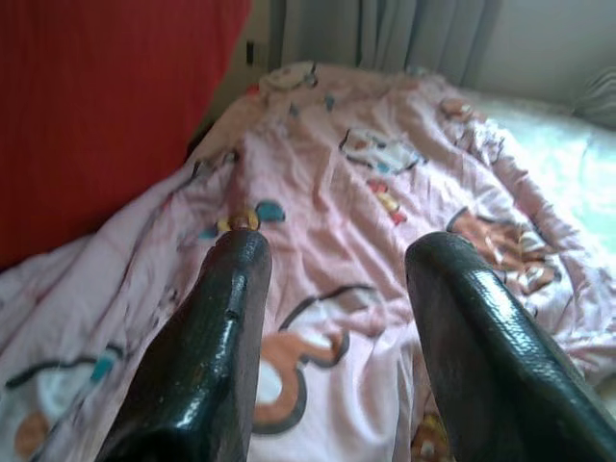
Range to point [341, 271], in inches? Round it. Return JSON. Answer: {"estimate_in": 22}
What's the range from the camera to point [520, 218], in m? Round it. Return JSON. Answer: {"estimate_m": 0.70}
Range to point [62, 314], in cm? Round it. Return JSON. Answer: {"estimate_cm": 39}
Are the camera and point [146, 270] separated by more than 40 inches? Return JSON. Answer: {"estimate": false}
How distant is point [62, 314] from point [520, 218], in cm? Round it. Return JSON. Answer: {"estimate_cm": 72}
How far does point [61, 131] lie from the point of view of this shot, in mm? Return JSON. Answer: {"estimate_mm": 362}
